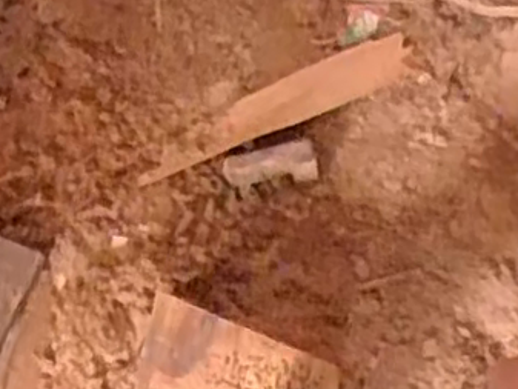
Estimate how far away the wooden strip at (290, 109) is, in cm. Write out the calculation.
Edges: (138, 176), (408, 55)
True size ≈ 23.8 cm
Size in the image = sqrt((408 - 138)^2 + (176 - 55)^2) = 296 px
Focal length ≈ 960 px
Distance from the camera = focal length * true size / size in the image = 960 * 23.8 / 296 = 77.2 cm
